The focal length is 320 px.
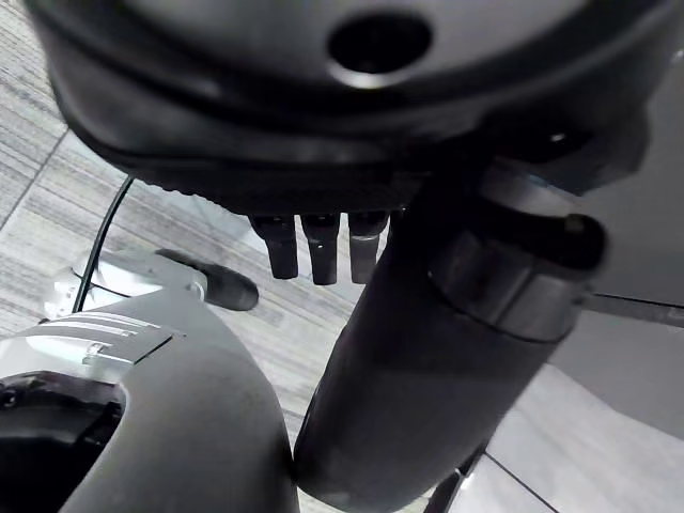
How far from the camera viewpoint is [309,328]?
25.56 inches

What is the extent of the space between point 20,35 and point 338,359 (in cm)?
72.5

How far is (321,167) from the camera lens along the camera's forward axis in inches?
2.50

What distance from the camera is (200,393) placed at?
0.447 feet

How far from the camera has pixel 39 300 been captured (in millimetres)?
514

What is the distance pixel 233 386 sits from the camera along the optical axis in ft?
0.490

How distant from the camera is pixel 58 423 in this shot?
0.129m

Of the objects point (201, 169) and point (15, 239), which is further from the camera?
point (15, 239)

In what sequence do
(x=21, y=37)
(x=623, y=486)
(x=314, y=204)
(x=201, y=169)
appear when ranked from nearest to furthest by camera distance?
(x=201, y=169)
(x=314, y=204)
(x=21, y=37)
(x=623, y=486)

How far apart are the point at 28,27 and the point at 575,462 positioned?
47.00 inches

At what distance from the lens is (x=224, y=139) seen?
59 mm

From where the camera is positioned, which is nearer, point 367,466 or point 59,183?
point 367,466

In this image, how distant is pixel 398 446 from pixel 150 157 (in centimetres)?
7.7

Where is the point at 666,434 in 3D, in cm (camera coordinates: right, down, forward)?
(52.6, 28.1, 54.8)

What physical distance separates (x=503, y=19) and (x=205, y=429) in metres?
0.136

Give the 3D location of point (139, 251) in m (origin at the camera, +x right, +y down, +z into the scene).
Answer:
(-0.365, -0.031, 0.536)

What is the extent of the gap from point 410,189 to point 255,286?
0.570 metres

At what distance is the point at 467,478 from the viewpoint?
0.810 meters

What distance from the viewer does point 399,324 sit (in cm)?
6.0

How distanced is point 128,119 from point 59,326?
0.661ft

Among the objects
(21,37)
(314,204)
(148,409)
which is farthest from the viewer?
(21,37)

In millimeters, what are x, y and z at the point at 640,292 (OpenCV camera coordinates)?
(212, 16, 244)

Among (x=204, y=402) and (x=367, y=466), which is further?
(x=204, y=402)
